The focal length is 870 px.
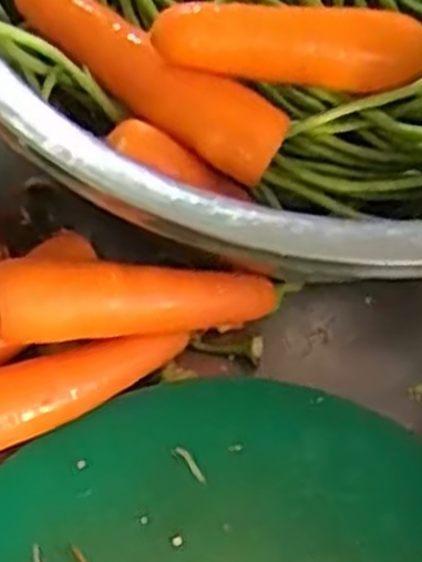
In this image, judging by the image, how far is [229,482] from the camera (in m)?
0.551

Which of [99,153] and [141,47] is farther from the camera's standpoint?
[141,47]

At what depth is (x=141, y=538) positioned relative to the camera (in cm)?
53.0

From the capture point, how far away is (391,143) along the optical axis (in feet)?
1.912

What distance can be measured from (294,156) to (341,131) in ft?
0.119

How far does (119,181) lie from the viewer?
0.463 m

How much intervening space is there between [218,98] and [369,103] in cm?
10.4

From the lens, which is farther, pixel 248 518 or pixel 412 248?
pixel 248 518

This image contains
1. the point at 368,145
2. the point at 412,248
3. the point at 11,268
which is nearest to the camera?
the point at 412,248

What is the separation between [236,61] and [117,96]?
7.9 centimetres

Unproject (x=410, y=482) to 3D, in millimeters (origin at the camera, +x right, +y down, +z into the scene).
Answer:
(131, 132, 563)

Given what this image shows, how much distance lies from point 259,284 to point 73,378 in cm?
14.0

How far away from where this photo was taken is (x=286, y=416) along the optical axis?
572 mm

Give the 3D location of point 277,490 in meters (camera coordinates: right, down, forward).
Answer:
(0.043, 0.136, 0.554)

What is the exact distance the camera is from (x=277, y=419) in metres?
0.571

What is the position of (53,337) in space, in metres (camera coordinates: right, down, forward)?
(-0.097, 0.035, 0.531)

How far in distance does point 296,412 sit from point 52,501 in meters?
0.170

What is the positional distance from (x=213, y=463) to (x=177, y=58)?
0.249 meters

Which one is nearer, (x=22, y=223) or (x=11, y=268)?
(x=11, y=268)

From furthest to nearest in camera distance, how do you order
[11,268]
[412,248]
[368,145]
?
[368,145] > [11,268] > [412,248]

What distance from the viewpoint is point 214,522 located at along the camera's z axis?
1.771 feet

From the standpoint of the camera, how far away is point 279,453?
1.847 ft

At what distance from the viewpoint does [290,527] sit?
1.786 ft
